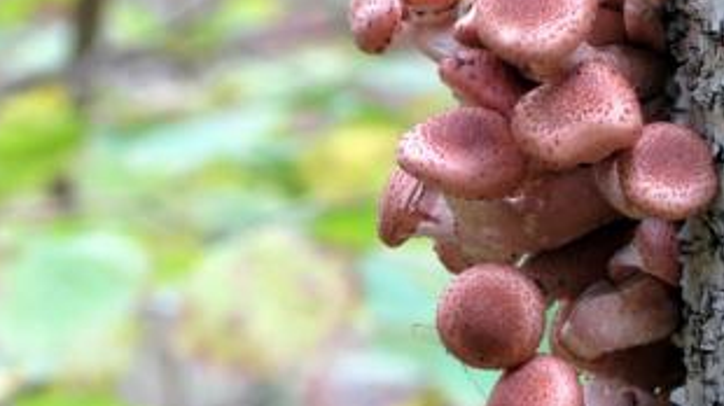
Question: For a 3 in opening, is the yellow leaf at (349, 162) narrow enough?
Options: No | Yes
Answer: Yes

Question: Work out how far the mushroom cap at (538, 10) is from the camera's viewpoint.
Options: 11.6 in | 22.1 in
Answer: 22.1 in

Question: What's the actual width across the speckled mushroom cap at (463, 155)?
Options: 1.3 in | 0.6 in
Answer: 1.3 in

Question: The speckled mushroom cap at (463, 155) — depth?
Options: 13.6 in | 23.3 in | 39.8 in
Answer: 23.3 in

